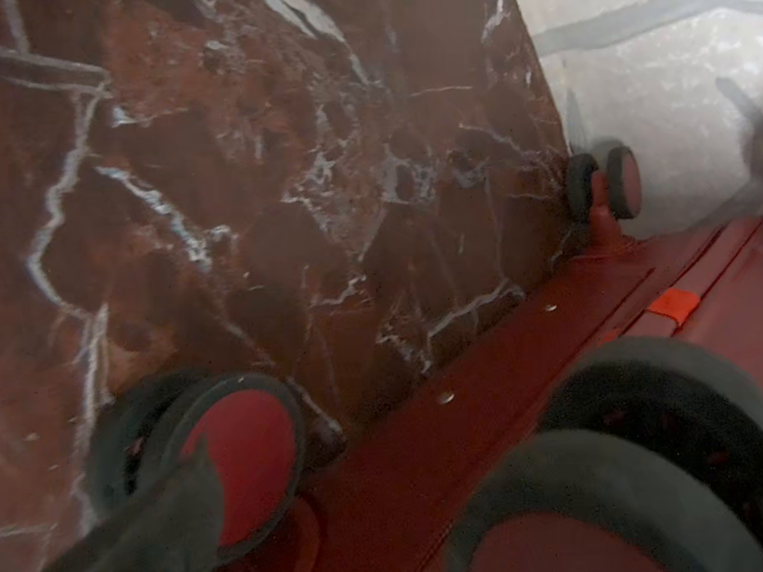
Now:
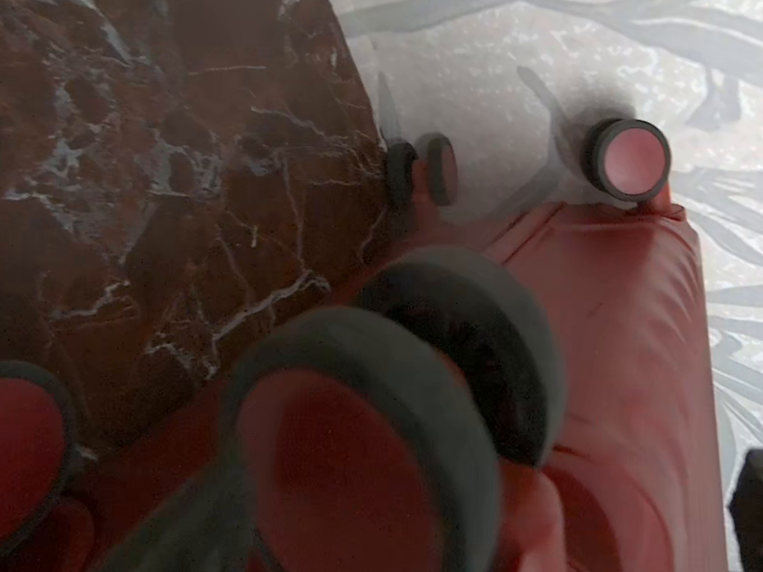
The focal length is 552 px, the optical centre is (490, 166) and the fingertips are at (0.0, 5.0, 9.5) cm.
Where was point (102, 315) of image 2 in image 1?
[346, 304]
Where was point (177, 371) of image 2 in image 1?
[400, 362]
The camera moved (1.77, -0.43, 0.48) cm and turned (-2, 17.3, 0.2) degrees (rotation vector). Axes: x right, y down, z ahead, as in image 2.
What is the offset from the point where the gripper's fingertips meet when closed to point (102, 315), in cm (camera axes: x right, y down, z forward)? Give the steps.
In image 1: (346, 304)
Lens distortion: small
Without the rotation = (346, 304) rotated by (2, -17.3, -0.2) degrees = (149, 302)
Shift in x = 149 - 102 = 47 px
Pixels from centre = 149 - 490 = -341 px
Depth = (focal length * move right - pixels from centre * move ahead) / shift = (552 * 1.77 - (-341) * 0.48) / 47 = (977.04 - (-163.68)) / 47 = 1140.72 / 47 = 24.3 cm
Right of the camera ~ -17.1 cm
Down from the camera ~ 6.1 cm
From the fingertips = (right, down, depth) - fingertips = (-17.1, 6.1, 24.3) - (0.0, 5.0, 9.5) = (-17.1, 1.1, 14.8) cm
Is that point where the fingertips would close? no
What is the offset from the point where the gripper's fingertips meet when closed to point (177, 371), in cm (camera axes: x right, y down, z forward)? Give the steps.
In image 1: (400, 362)
Lens distortion: small
Without the rotation = (400, 362) rotated by (2, -17.3, -0.2) degrees = (217, 360)
Shift in x = 217 - 177 = 40 px
Pixels from centre = 217 - 490 = -273 px
Depth = (focal length * move right - pixels from centre * move ahead) / shift = (552 * 1.77 - (-273) * 0.48) / 40 = (977.04 - (-131.04)) / 40 = 1108.08 / 40 = 27.7 cm
Right of the camera ~ -15.7 cm
Down from the camera ~ 9.7 cm
From the fingertips = (right, down, depth) - fingertips = (-15.7, 9.7, 27.7) - (0.0, 5.0, 9.5) = (-15.7, 4.7, 18.2) cm
Is that point where the fingertips would close? no
